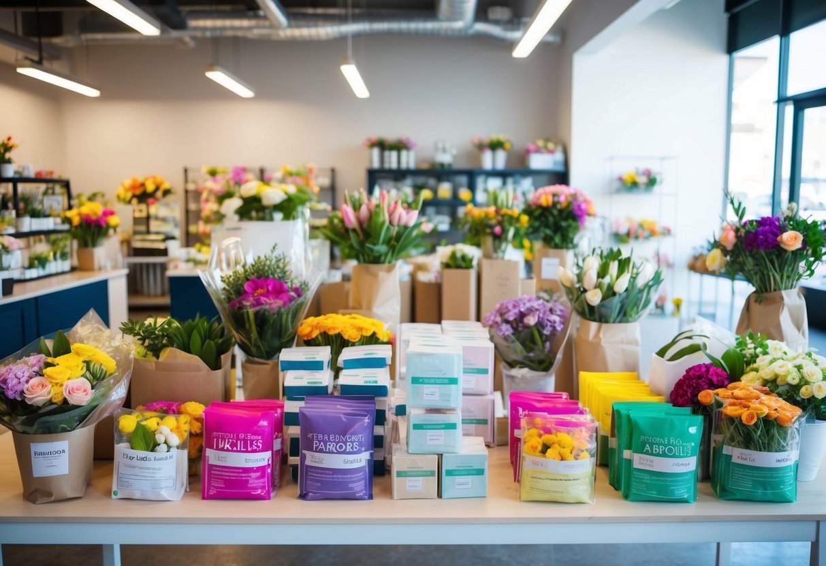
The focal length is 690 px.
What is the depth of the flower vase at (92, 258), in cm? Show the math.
Edge pixels: (77, 258), (104, 258)
Real span ~ 25.1 cm
Apparent span = 104 - 77 = 27 px
Distance = focal length * real span / apparent span = 690 * 25.1 / 27 = 641.4 cm
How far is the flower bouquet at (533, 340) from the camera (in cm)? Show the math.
Edge pixels: (506, 299), (505, 401)
Real span ~ 34.5 cm
Apparent span = sqrt((506 - 505)**2 + (401 - 299)**2) = 102 px
Distance = focal length * real span / apparent span = 690 * 34.5 / 102 = 233.4 cm
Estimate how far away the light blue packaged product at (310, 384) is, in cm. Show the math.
Edge pixels: (282, 385), (332, 384)
Real span ~ 13.4 cm
Apparent span = sqrt((332 - 282)**2 + (385 - 384)**2) = 50 px
Distance = focal length * real span / apparent span = 690 * 13.4 / 50 = 184.9 cm
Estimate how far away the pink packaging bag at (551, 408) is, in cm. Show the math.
Edge pixels: (514, 478), (582, 410)
Real span ~ 26.5 cm
Apparent span = sqrt((582 - 514)**2 + (478 - 410)**2) = 96 px
Distance = focal length * real span / apparent span = 690 * 26.5 / 96 = 190.5 cm
